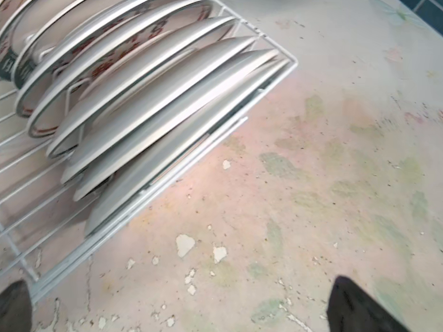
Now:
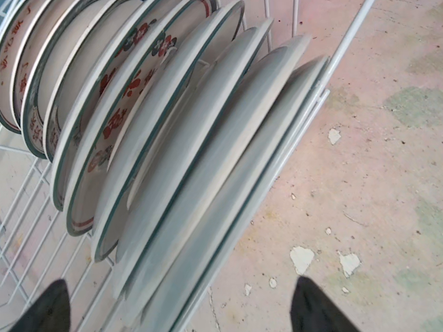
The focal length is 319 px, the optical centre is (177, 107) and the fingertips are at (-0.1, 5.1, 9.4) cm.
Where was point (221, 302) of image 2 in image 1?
[99, 272]
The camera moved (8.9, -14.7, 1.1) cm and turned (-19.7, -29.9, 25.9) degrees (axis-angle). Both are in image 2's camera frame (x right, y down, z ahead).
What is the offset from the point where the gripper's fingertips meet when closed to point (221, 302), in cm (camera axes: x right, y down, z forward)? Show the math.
In image 1: (99, 272)
Lens distortion: small
Without the rotation = (99, 272) rotated by (19.7, 29.9, -25.9) degrees = (318, 136)
Shift in y = 136 - 302 = -166 px
Pixels from centre = 136 - 107 = 29 px
Depth = (focal length * move down - pixels from centre * move ahead) / shift = (319 * (-14.7) - 29 * 1.1) / (-166) = (-4689.3 - 31.9) / (-166) = -4721.2 / (-166) = 28.4 cm
Right of the camera ~ 3.9 cm
Down from the camera ~ 16.1 cm
From the fingertips = (right, down, depth) - fingertips = (3.9, 16.1, 28.4) - (-0.1, 5.1, 9.4) = (4.0, 11.0, 19.0) cm
Between the fingers? no
